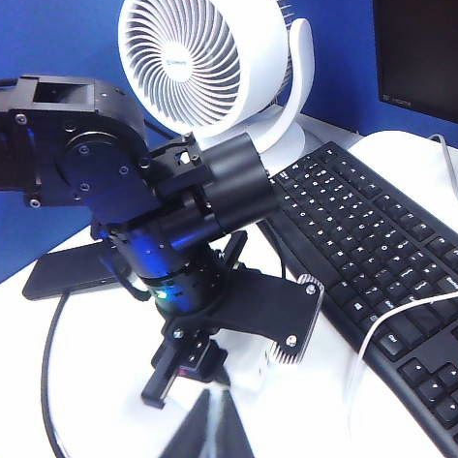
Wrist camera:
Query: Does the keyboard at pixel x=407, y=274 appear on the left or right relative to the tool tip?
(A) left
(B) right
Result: (B) right
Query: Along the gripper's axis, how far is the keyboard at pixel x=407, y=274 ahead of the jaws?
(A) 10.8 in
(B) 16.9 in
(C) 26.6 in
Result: (A) 10.8 in
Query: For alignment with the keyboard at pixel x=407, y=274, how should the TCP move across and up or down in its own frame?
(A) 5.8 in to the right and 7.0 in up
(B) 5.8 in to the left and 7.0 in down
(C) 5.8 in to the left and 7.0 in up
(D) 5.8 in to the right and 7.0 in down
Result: (D) 5.8 in to the right and 7.0 in down
